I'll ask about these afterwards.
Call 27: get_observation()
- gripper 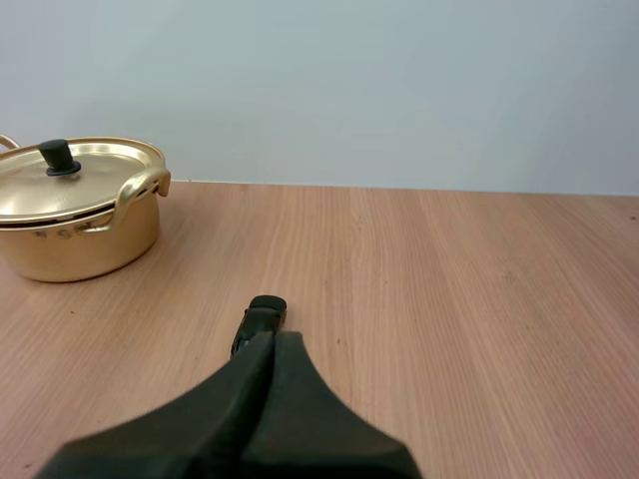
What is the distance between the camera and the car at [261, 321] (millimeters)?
about 266 mm
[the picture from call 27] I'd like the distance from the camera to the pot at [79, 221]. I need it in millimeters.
about 285 mm
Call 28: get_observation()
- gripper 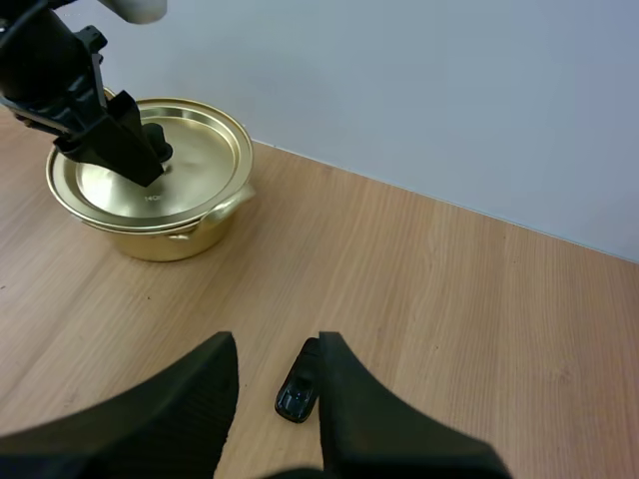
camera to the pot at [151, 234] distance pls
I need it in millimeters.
about 296 mm
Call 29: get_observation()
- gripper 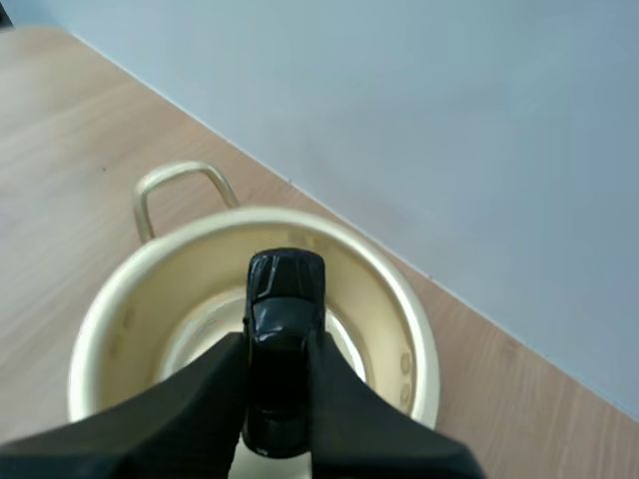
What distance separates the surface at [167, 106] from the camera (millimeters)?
about 360 mm
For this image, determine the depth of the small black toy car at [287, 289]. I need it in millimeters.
about 114 mm
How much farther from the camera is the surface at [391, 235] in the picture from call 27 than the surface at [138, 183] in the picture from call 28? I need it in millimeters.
92 mm
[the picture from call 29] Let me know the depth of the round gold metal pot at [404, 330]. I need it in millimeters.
about 184 mm
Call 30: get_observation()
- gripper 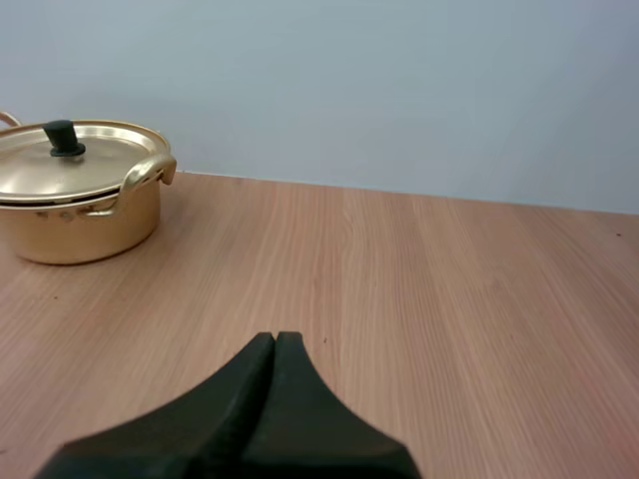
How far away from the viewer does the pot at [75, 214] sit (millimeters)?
about 289 mm
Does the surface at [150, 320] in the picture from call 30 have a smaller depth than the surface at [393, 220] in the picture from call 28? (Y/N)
Y
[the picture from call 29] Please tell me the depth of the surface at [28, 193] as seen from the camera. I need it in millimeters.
about 288 mm
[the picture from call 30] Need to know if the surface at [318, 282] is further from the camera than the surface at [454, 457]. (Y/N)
Y
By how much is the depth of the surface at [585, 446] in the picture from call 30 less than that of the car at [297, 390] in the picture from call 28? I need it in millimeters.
55 mm
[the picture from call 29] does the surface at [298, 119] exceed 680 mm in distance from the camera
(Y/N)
N
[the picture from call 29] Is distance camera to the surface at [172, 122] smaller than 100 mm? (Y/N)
N
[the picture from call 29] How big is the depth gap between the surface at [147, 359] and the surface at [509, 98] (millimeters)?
about 30 mm
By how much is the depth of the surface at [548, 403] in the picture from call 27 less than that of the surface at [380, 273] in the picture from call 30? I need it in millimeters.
108 mm
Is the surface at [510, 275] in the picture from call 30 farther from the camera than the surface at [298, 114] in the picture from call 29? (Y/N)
Y
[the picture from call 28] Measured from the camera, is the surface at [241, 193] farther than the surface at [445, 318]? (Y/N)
N
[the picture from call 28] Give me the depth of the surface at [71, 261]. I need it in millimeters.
about 349 mm
